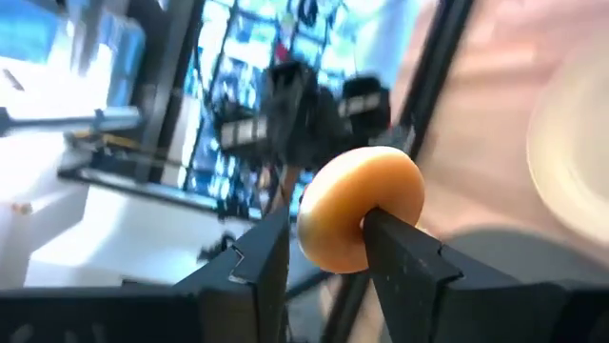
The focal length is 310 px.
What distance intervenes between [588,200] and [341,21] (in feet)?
13.677

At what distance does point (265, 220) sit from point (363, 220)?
1.40 inches

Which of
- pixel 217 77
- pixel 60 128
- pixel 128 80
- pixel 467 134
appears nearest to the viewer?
pixel 467 134

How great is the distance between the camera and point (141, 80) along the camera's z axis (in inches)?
141.97

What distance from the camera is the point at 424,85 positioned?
0.519m

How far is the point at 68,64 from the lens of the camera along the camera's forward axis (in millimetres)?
2751

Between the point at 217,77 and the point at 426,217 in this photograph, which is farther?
the point at 217,77

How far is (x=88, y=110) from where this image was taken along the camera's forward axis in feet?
8.891

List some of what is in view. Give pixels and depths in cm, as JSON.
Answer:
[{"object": "tan donut", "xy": [359, 208], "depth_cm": 9.9}]

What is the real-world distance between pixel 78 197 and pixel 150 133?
102.0cm

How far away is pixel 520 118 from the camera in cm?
34.5

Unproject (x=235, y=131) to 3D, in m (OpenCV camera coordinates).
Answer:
(-0.065, -0.036, 0.300)

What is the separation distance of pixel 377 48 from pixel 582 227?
309.7 cm

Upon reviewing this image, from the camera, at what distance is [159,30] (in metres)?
3.632

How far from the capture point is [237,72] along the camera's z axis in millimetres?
4004

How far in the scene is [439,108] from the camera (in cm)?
49.2

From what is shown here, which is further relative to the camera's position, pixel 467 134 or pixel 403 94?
pixel 403 94

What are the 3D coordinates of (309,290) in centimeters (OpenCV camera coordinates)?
(1.2, 20.7, 52.9)
